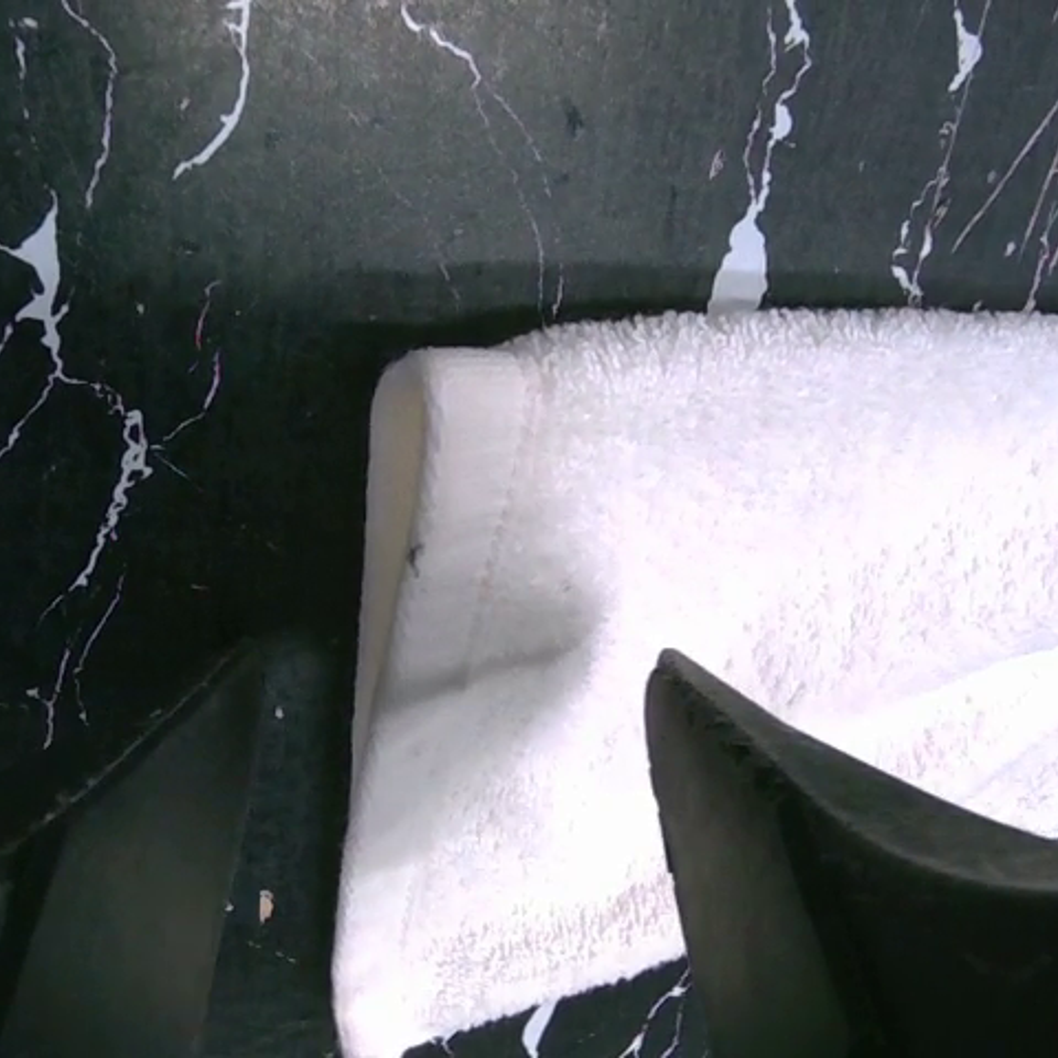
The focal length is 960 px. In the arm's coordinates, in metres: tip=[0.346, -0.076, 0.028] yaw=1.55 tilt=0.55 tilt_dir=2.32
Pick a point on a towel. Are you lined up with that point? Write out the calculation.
Towel: pixel (1017, 538)
Going straight down, the gripper lands at: (446, 658)
Error right in the image ≈ 0.121 m
Error up in the image ≈ -0.003 m
Image right, in the arm's axes = (cos(yaw), sin(yaw)) = (cos(1.55), sin(1.55)) = (0.021, 1.000)
Image up, in the arm's axes = (-sin(yaw), cos(yaw)) = (-1.000, 0.021)
Move = error right * image right + error up * image up = 0.121 * (0.021, 1.000) + (-0.003) * (-1.000, 0.021) = (0.006, 0.121) m
Goal = tip + move = (0.346, -0.076) + (0.006, 0.121) = (0.352, 0.045) m
Distance to move = sqrt(0.006^2 + 0.121^2) = 0.121 m
Lined up (within 0.02 m)? 0.121 >= 0.02, so no
